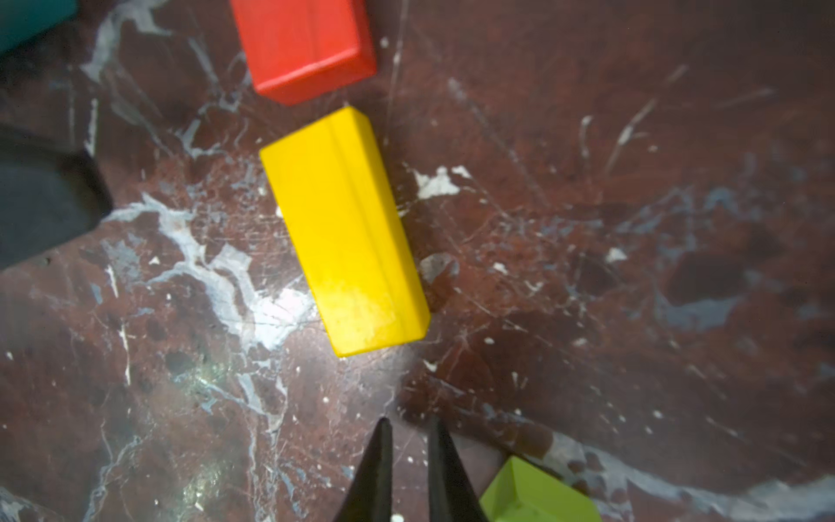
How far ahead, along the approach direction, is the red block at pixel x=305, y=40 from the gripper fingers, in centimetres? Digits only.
2.1
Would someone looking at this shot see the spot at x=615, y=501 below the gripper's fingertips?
yes
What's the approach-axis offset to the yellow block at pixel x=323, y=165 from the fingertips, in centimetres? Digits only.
1.5
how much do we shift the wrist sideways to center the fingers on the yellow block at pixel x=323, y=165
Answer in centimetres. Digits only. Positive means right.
-2.3
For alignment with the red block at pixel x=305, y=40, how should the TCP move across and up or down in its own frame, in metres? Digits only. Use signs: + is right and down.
[-0.025, -0.101]
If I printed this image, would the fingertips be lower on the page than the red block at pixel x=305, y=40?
yes
